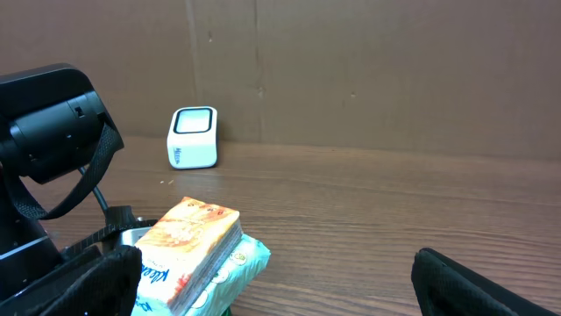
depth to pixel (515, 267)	319 mm
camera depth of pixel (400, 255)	339 mm
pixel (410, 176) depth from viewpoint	506 mm
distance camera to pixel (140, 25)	600 mm
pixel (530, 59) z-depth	483 mm
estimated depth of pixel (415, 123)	565 mm
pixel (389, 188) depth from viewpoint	474 mm
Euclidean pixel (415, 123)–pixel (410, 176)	125 mm
